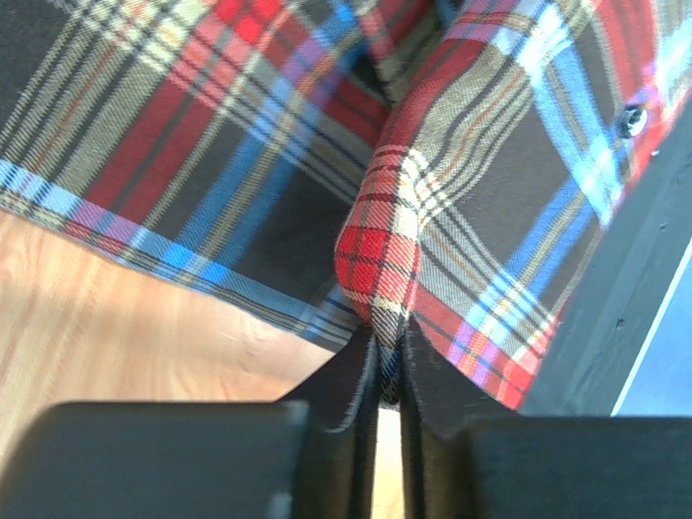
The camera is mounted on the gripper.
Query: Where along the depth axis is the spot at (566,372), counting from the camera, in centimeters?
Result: 31.4cm
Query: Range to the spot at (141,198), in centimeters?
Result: 15.7cm
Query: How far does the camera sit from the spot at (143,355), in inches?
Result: 7.0in
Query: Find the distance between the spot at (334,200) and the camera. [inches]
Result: 7.4in
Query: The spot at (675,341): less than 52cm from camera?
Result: yep
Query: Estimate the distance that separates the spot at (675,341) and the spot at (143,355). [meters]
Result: 0.418m
